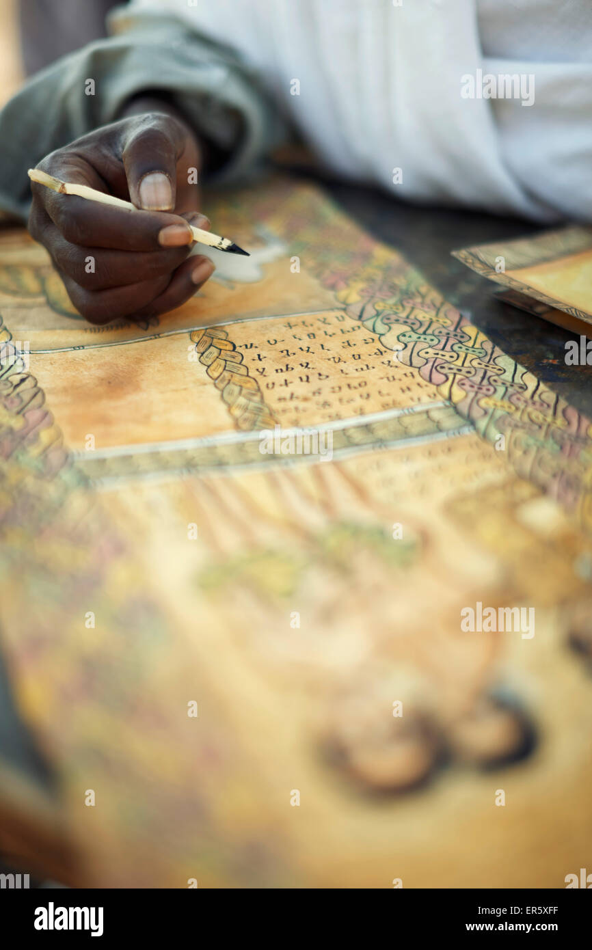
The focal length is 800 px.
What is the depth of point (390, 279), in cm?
56.7
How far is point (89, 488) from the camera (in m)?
0.379
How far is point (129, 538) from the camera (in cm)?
35.8
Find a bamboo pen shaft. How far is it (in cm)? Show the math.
Position in the image: (126, 206)
Edge pixels: (29, 172), (246, 252)
Apparent size = √((246 - 29)² + (252 - 172)²) = 231 px
Physical size ≈ 13.0 cm
Depth = focal length · physical size / apparent size = 800 · 13.0 / 231 = 45.0 cm
